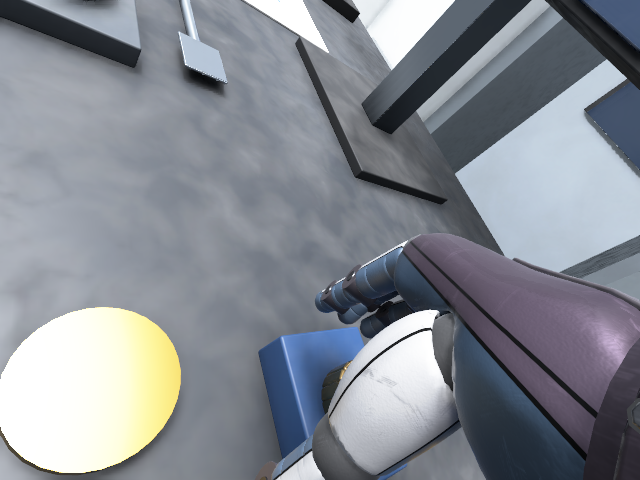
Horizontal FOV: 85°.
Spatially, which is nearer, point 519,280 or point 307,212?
point 519,280

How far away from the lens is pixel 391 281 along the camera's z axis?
12.8 cm

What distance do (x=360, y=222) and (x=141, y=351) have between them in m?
0.266

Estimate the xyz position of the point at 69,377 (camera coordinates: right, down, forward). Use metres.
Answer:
(-0.108, 0.059, 0.150)

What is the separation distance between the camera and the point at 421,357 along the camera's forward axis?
7.1 centimetres

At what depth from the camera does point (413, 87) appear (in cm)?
49.6

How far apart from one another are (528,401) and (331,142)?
0.430 metres

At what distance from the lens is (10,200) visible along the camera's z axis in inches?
7.10

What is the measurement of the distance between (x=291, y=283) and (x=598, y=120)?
1777 millimetres

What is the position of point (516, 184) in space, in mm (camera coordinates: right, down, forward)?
(958, -271, 1708)

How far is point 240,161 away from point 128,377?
0.668 feet

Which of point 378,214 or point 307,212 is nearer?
point 307,212

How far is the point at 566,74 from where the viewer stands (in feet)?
6.489

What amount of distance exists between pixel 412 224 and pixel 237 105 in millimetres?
267

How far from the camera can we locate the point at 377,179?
1.506 ft

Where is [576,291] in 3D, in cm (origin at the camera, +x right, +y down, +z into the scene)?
(4.4, 0.9, 6.1)

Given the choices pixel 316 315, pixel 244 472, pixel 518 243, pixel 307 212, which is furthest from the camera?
pixel 518 243

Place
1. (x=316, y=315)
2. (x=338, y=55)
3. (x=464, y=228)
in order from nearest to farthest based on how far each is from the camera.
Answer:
(x=316, y=315), (x=464, y=228), (x=338, y=55)

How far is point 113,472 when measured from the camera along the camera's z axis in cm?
14.9

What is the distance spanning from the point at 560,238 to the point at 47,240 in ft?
6.005

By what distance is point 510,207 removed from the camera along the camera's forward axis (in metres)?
1.719

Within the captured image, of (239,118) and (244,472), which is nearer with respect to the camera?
(244,472)

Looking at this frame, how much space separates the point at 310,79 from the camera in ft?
1.718
